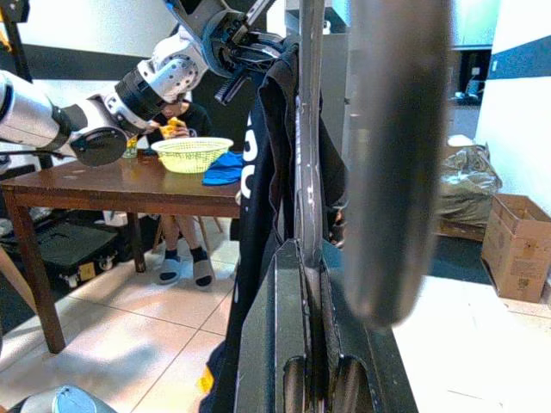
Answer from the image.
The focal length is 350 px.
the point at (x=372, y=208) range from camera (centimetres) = 6.6
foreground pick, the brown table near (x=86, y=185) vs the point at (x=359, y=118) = point at (x=359, y=118)
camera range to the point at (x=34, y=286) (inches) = 43.9
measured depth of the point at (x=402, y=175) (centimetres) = 6.1
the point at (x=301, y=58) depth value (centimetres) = 9.7
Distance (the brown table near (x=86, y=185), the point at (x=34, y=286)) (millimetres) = 428
